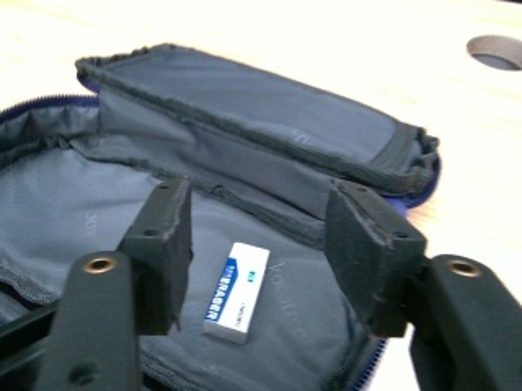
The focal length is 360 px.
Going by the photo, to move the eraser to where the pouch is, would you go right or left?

left

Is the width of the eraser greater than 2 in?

No

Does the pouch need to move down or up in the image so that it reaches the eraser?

down

